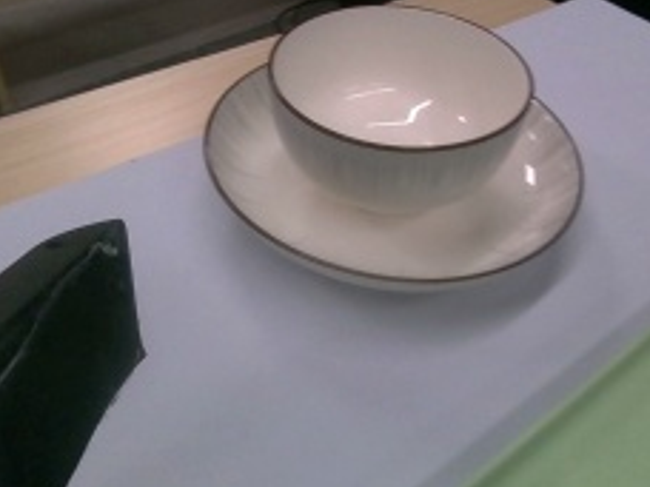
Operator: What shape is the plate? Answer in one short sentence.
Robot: The plate is round.
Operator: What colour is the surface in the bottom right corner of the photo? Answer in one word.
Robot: Green
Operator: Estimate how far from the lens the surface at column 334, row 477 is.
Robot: 216 millimeters.
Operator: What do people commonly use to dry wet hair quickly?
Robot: A hair dryer
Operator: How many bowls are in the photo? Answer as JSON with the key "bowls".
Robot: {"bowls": 1}
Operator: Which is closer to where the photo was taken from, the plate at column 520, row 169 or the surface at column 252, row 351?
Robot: The surface at column 252, row 351.
